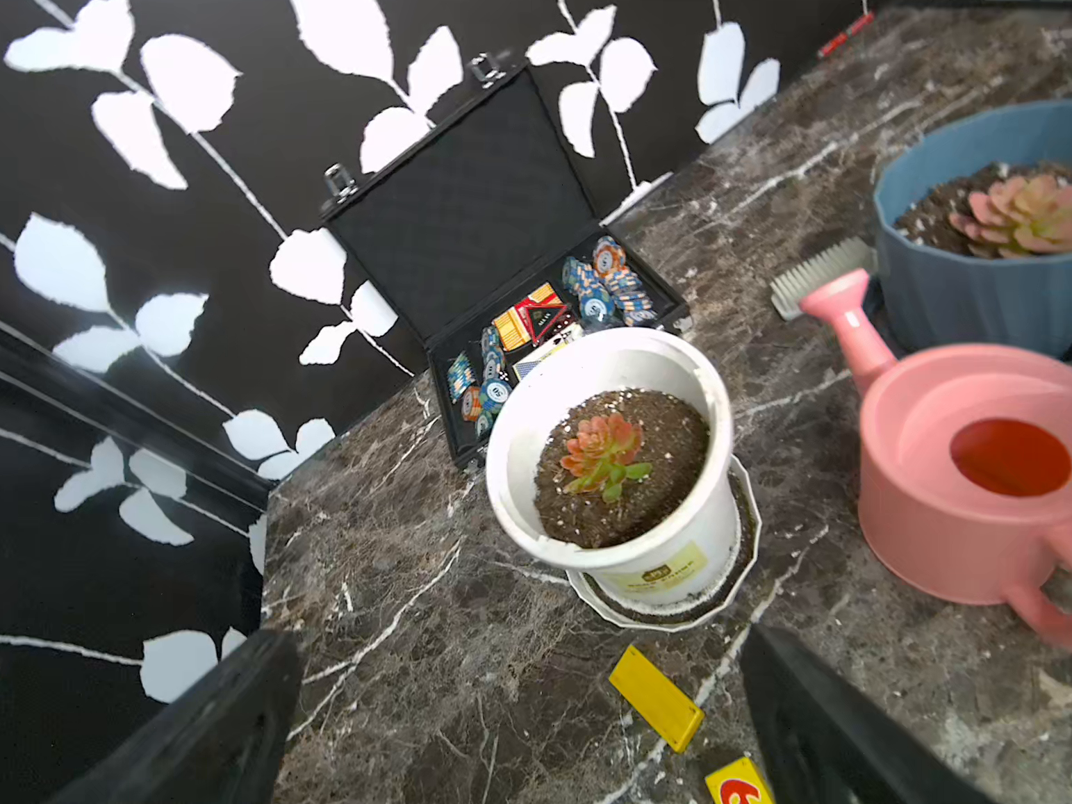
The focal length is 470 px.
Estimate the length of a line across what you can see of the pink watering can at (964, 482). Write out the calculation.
Real span ≈ 14.2 cm
Edges: (916, 587), (1026, 351)
Span in pixels = √((1026 - 916)² + (587 - 351)²) = 260 px
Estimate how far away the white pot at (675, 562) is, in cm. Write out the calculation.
Real span ≈ 15.5 cm
Edges: (487, 478), (729, 461)
Span in pixels = √((729 - 487)² + (478 - 461)²) = 243 px
Depth = focal length · real span / span in pixels = 470 · 15.5 / 243 = 30.0 cm
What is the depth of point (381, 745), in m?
0.408
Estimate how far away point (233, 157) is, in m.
0.500
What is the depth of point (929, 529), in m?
0.232
